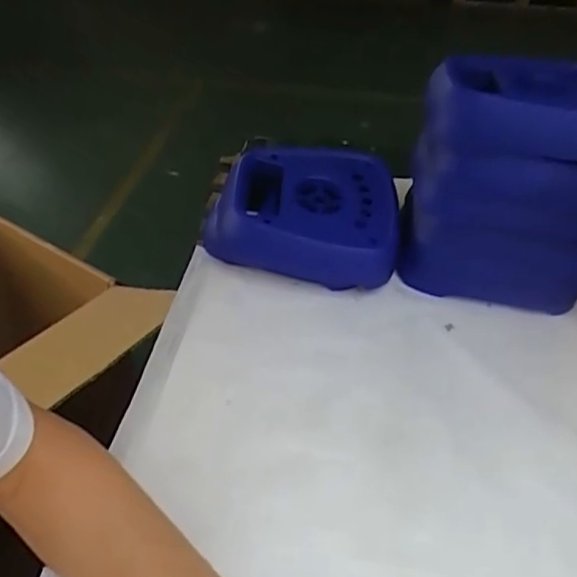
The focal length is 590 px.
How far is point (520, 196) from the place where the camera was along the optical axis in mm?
487

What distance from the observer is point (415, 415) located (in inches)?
18.03

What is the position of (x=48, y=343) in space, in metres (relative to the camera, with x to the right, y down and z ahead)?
(-0.356, 0.082, 0.874)

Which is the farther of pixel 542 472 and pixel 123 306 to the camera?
pixel 123 306

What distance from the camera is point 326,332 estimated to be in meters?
0.519

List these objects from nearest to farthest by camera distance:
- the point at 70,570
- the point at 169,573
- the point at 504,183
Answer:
the point at 169,573
the point at 70,570
the point at 504,183

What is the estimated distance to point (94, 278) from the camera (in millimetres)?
960

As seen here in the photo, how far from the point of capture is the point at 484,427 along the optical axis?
0.446 metres

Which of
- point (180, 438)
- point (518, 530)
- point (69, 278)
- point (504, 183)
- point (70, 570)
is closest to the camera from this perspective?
point (70, 570)

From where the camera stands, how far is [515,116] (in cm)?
44.4

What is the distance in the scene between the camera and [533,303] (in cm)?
57.9

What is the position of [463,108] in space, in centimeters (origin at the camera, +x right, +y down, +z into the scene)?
(14.2, -14.6, 47.4)

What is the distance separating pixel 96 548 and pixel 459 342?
0.337 meters

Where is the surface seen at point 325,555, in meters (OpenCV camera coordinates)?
(0.024, 0.171, 0.373)

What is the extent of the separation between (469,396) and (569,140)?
213 mm

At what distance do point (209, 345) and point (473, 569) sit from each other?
0.263 meters

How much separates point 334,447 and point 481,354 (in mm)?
161

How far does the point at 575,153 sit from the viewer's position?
0.452 m

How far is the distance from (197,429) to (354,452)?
119 mm

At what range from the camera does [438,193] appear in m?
0.514

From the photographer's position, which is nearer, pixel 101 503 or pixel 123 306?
pixel 101 503

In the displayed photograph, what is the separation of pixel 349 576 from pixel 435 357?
20.6cm

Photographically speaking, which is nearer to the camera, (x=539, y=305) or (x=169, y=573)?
(x=169, y=573)
